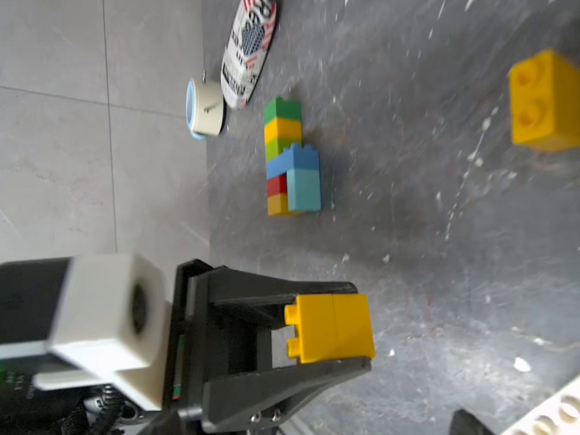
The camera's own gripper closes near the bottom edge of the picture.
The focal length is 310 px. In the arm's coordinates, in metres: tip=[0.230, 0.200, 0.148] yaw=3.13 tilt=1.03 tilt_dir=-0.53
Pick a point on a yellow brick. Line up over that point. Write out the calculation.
Yellow brick: at (331, 328)
Spot straight below the gripper: (530, 341)
Offset right in the picture ≈ -0.052 m
Offset up in the picture ≈ 0.009 m
Picture right, in the arm's axes = (cos(yaw), sin(yaw)) = (cos(3.13), sin(3.13)) = (-1.000, 0.012)
Picture up, in the arm's axes = (-sin(yaw), cos(yaw)) = (-0.012, -1.000)
Move = offset right × picture right + offset up × picture up = -0.052 × (-1.000, 0.012) + 0.009 × (-0.012, -1.000) = (0.052, -0.010) m
New position = tip + move = (0.230, 0.200) + (0.052, -0.010) = (0.282, 0.190) m
Distance to move = √(0.052² + (-0.010)²) = 0.053 m
Lined up before moving (within 0.02 m)? 0.053 ≥ 0.02, so no
